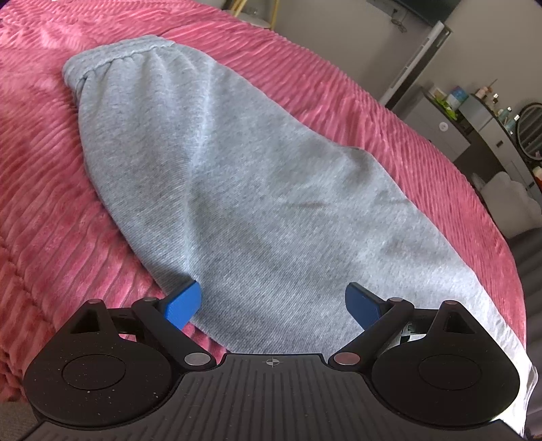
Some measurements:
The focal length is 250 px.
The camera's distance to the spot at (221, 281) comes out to 166 mm.
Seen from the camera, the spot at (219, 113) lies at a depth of 243 mm.
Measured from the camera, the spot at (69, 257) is 138 mm away.
